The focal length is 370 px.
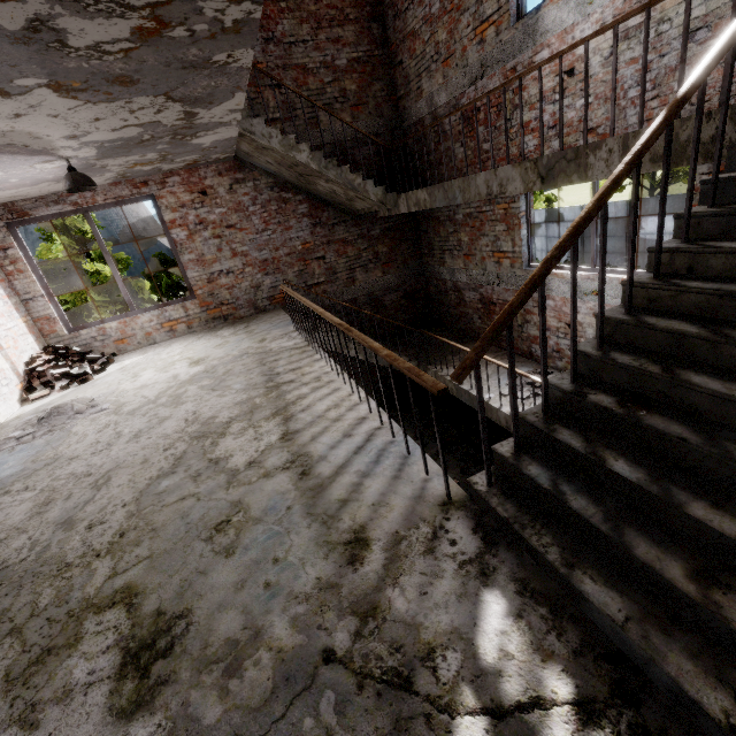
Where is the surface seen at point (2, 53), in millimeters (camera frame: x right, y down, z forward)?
(-2517, -2168, 2537)

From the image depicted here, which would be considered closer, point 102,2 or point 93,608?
point 93,608

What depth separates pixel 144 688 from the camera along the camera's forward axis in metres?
1.65

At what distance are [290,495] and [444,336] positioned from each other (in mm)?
7556

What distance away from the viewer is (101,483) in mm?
3316

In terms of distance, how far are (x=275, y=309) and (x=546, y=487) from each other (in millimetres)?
7857

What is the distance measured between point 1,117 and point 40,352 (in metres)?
5.08

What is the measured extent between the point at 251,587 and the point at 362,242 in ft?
27.7

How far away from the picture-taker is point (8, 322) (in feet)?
21.5

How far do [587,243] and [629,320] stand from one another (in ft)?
84.1

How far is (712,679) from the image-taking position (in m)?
1.16

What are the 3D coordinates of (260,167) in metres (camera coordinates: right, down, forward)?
(-2.27, -4.24, 7.77)

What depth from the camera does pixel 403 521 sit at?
2182mm

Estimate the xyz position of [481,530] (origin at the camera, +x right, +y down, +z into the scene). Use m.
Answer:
(0.62, 0.89, 2.01)

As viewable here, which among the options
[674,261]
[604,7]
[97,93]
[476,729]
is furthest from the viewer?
[604,7]

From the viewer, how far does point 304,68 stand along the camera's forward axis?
7.68 meters

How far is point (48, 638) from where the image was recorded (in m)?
1.98

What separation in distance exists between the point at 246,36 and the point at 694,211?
11.6 ft

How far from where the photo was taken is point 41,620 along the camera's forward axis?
2102mm

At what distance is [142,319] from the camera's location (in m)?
7.96

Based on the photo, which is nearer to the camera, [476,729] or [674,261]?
[476,729]

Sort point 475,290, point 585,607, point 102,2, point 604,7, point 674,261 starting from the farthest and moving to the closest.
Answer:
point 475,290 → point 604,7 → point 102,2 → point 674,261 → point 585,607

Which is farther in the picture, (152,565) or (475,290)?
(475,290)
